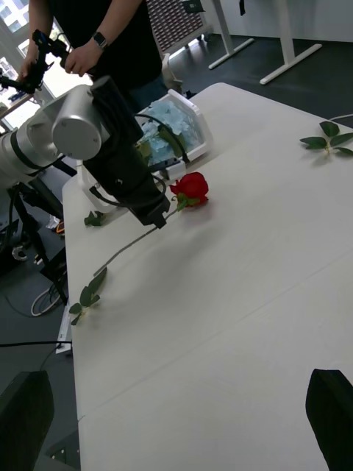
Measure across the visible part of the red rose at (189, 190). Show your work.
True span ≈ 7.2 cm
Opposite edges: (177, 195), (207, 184)
Apparent span = sqrt((207 - 177)^2 + (195 - 184)^2) = 32 px
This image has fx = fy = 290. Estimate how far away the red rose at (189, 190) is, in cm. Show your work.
Distance = focal length * true span / apparent span = 290 * 7.2 / 32 = 65.2 cm
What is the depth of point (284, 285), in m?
0.452
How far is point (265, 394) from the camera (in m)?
0.367
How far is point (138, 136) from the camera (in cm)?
44.8
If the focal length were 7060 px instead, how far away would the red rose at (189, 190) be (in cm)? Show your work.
Distance = focal length * true span / apparent span = 7060 * 7.2 / 32 = 1588.5 cm
